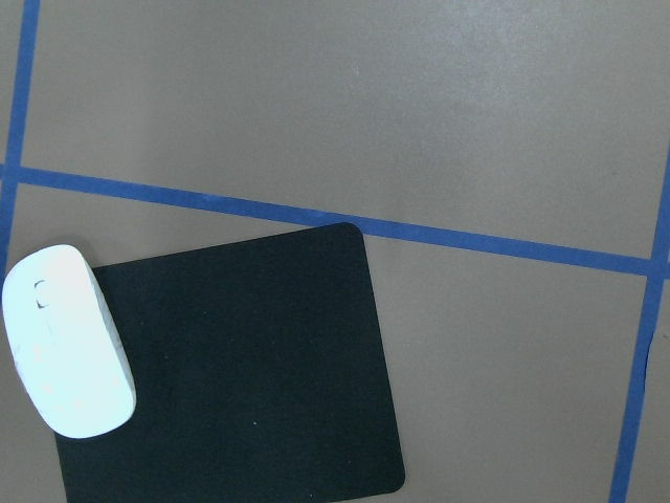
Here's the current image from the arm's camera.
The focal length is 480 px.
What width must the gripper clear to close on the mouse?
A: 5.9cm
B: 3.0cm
A
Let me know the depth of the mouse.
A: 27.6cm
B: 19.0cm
A
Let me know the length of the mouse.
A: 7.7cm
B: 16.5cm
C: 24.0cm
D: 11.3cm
D
